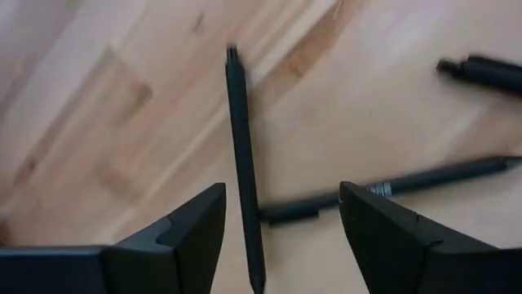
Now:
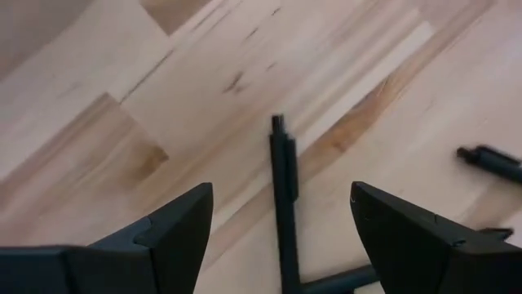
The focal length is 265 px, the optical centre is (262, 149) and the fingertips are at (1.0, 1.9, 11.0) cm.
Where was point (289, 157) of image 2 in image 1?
[240, 96]
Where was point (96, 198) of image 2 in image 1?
[103, 135]
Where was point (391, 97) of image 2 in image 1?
[350, 15]
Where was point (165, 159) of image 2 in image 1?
[150, 94]
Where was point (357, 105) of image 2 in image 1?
[313, 28]
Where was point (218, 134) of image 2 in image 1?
[189, 69]
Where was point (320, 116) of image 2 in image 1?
[275, 43]
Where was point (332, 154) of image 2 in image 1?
[290, 81]
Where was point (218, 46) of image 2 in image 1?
out of view
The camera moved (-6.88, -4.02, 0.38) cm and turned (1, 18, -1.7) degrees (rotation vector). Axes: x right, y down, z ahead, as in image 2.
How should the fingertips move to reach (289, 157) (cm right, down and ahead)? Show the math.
In image 1: (240, 96)
Lens distortion: small
Corrected for the turn = (240, 96) rotated by (-1, -18, 1.7) degrees = (153, 95)
Disparity in x = 153 - 289 = -136 px
Pixels from centre = 153 - 262 = -109 px
Depth = (focal length * move right - pixels from centre * move ahead) / disparity = (265 * (-6.88) - (-109) * 0.38) / (-136) = (-1823.2 - (-41.42)) / (-136) = -1781.78 / (-136) = 13.1 cm
Right of the camera = (x - centre x) * depth / focal length = (289 - 262) * 13.1 / 265 = 1.3 cm
Down from the camera = (y - centre y) * depth / focal length = (157 - 149) * 13.1 / 265 = 0.4 cm
Offset = (right, down, depth) - fingertips = (1.3, 0.4, 13.1) - (1.0, 1.9, 11.0) = (0.3, -1.5, 2.1) cm
Between the fingers? no
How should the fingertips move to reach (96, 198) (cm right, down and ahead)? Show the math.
In image 1: (103, 135)
Lens distortion: small
Corrected for the turn = (103, 135) rotated by (-1, -18, 1.7) degrees = (-41, 128)
Disparity in x = -41 - 96 = -137 px
Pixels from centre = -41 - 262 = -303 px
Depth = (focal length * move right - pixels from centre * move ahead) / disparity = (265 * (-6.88) - (-303) * 0.38) / (-137) = (-1823.2 - (-115.14)) / (-137) = -1708.06 / (-137) = 12.5 cm
Right of the camera = (x - centre x) * depth / focal length = (96 - 262) * 12.5 / 265 = -7.8 cm
Down from the camera = (y - centre y) * depth / focal length = (198 - 149) * 12.5 / 265 = 2.3 cm
Offset = (right, down, depth) - fingertips = (-7.8, 2.3, 12.5) - (1.0, 1.9, 11.0) = (-8.8, 0.4, 1.5) cm
Between the fingers? no
